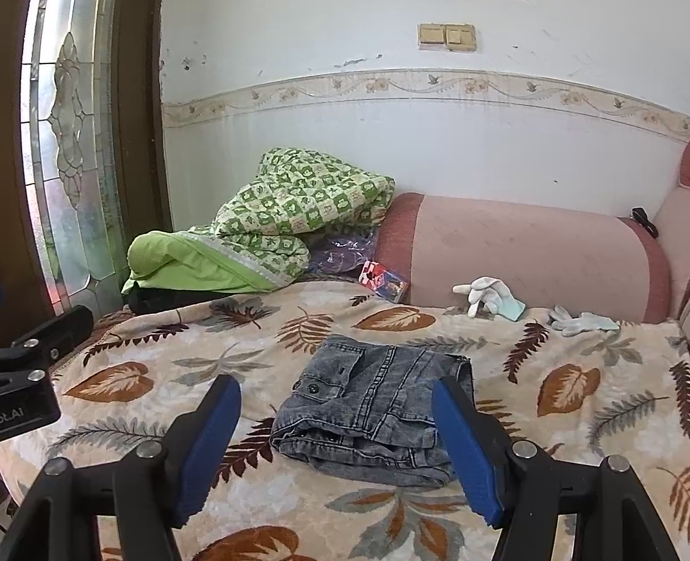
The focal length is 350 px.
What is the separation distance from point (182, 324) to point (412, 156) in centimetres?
78.6

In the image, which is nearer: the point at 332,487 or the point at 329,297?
the point at 332,487

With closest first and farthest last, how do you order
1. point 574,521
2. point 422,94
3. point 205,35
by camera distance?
point 574,521, point 422,94, point 205,35

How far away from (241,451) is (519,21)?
1.24 metres

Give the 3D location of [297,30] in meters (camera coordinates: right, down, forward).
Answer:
(-0.151, -0.839, 0.944)

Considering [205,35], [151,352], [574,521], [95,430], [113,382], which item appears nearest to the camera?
[574,521]

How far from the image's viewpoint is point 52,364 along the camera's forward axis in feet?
0.36

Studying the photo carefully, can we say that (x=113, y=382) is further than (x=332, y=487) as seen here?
Yes

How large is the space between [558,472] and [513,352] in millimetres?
570

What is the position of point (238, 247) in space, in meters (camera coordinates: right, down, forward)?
(-0.239, -0.074, 0.756)

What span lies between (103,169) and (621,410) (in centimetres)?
147.4

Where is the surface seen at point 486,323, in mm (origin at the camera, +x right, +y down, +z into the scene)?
(297, 90, 684)

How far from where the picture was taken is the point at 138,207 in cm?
110.2

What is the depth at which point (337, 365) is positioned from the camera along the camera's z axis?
1.514 ft

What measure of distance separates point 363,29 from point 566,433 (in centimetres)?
114.9

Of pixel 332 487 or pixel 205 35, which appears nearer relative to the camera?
pixel 332 487

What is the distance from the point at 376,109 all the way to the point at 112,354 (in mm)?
956

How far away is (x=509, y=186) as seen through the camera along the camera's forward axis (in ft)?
3.06

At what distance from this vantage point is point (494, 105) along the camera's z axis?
2.831 ft

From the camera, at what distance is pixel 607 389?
1.463 feet

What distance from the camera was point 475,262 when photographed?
0.76 metres

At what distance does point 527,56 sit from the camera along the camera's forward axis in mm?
773

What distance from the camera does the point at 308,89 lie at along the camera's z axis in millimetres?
1012
